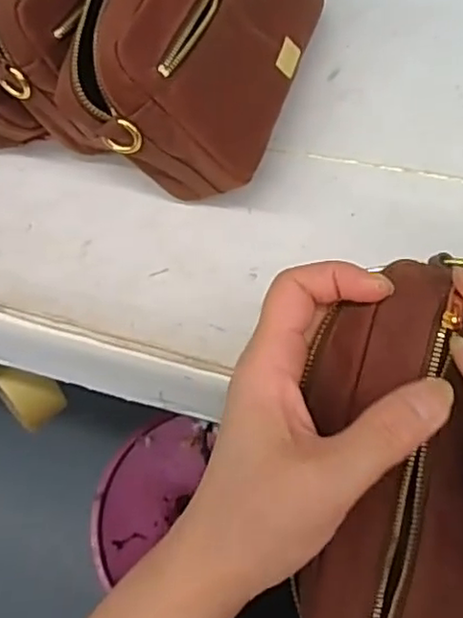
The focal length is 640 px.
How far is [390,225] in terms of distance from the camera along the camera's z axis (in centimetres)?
38.5

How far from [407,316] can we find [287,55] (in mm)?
211

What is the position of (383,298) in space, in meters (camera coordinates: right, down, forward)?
(0.064, -0.005, 0.265)

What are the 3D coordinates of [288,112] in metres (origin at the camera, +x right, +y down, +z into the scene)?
(0.040, -0.138, 0.433)

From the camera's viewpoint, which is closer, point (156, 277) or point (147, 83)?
point (147, 83)

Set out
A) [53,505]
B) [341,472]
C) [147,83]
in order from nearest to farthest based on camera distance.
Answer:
[341,472] < [147,83] < [53,505]

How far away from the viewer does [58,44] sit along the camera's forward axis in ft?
1.171

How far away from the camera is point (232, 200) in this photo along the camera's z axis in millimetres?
412

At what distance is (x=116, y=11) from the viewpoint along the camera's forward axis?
0.325 meters

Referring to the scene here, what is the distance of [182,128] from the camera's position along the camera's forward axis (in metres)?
0.348

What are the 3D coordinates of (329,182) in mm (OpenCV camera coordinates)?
(64, -83, 407)

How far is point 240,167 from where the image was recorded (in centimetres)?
37.3

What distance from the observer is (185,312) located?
37.7 centimetres

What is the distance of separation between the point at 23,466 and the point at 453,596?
1.683m

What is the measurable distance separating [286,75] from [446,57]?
13.4 cm

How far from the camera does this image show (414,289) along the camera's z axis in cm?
26.8

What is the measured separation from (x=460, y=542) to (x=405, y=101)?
0.284 metres

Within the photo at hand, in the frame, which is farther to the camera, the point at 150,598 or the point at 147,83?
the point at 147,83

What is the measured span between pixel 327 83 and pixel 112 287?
0.210 m

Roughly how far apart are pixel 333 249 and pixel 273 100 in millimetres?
99

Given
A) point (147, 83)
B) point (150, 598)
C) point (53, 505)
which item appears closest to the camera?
point (150, 598)

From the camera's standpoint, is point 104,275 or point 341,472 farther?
point 104,275

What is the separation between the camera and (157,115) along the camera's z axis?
342 millimetres
